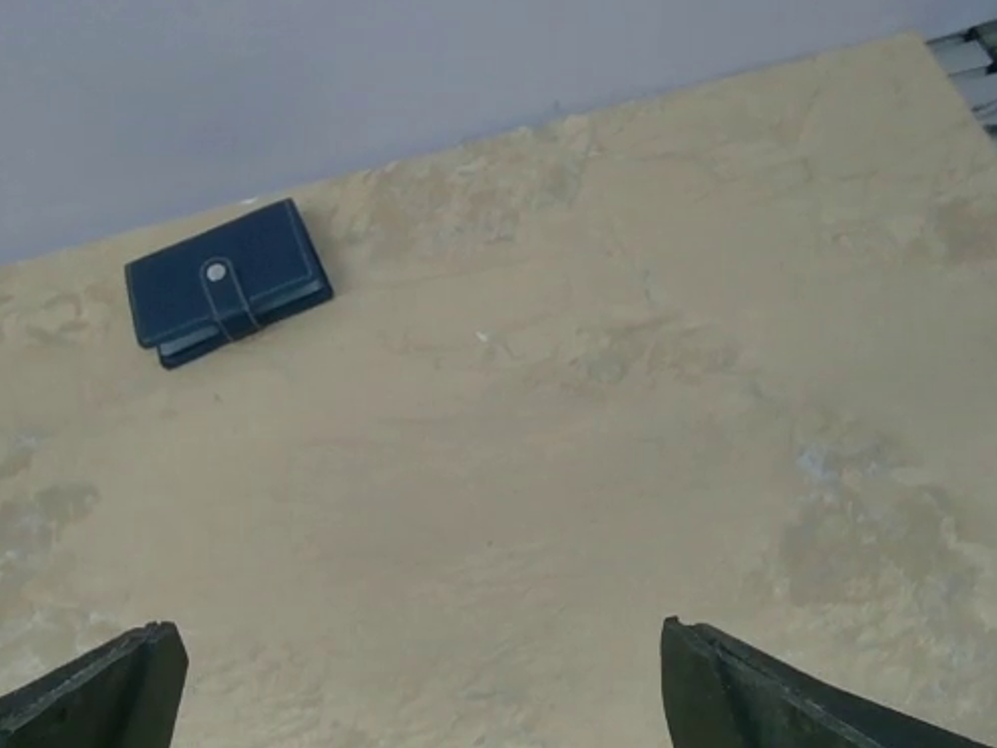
Taking its longest dimension, the navy card holder @ (x=230, y=280) measures about 4.2 inches.
